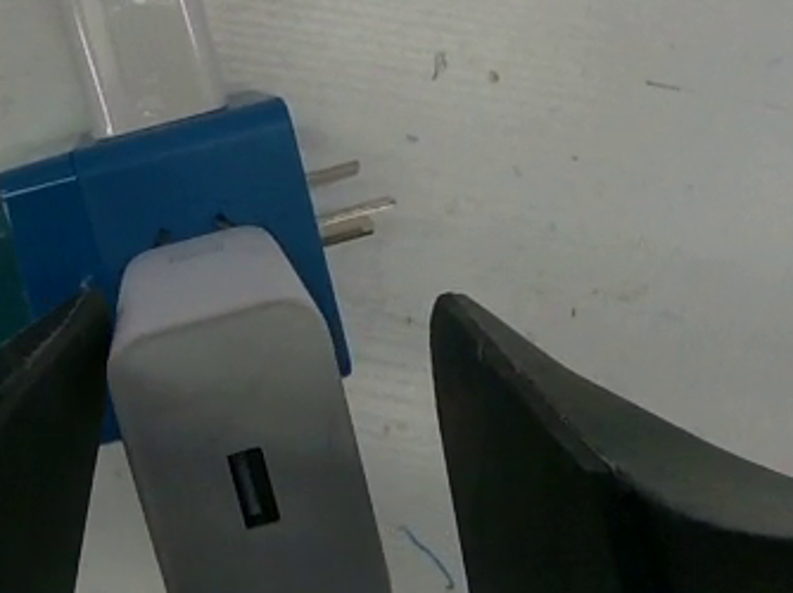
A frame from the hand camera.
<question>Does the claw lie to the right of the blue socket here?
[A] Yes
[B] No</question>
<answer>A</answer>
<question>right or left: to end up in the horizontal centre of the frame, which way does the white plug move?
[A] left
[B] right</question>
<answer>B</answer>
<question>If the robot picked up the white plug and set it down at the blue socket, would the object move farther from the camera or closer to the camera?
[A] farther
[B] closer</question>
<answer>A</answer>
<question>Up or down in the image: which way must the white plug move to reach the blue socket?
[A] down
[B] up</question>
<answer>B</answer>
